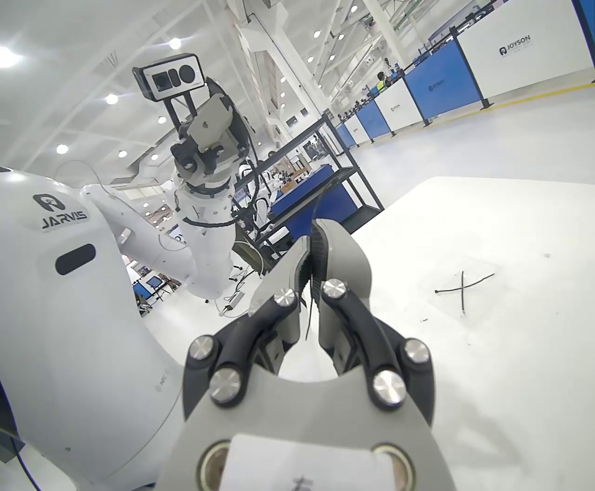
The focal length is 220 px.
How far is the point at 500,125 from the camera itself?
88.86 inches

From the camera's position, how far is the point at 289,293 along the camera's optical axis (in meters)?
0.088

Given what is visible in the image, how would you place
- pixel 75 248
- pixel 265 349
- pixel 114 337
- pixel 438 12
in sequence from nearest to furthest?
1. pixel 265 349
2. pixel 75 248
3. pixel 114 337
4. pixel 438 12

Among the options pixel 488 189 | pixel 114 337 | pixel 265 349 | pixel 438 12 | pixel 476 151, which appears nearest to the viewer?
pixel 265 349

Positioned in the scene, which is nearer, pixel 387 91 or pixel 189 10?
pixel 189 10

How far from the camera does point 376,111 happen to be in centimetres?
475.0

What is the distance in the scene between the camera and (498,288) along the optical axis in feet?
1.080

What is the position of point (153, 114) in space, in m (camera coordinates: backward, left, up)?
(-4.384, 3.225, 2.602)

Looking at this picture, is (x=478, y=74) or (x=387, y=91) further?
(x=387, y=91)

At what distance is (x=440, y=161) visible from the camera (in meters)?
2.506

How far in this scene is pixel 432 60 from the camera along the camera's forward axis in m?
3.006

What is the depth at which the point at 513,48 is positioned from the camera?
6.899 ft

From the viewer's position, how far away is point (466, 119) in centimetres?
302.8

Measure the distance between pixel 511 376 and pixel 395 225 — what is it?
0.476 metres

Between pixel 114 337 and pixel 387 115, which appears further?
pixel 387 115

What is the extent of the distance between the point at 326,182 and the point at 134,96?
433.1 cm

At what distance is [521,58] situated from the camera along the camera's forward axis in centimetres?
211.0

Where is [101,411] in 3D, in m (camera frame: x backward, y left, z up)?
(-0.260, 0.274, -0.229)

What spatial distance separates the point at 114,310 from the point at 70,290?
0.074 metres

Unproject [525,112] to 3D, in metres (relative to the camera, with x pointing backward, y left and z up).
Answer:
(-2.128, -2.227, 1.286)

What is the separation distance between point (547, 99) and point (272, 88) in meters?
5.340

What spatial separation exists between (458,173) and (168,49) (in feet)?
14.809

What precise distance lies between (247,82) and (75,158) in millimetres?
4086
